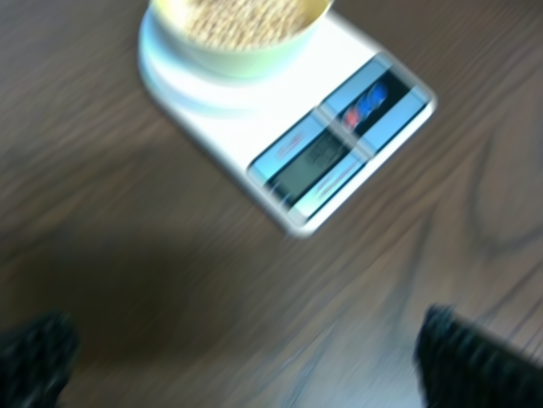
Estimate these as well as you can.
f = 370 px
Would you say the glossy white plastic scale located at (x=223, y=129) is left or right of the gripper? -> I'd say left.
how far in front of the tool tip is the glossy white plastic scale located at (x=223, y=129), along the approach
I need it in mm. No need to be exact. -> The glossy white plastic scale located at (x=223, y=129) is 183 mm ahead.
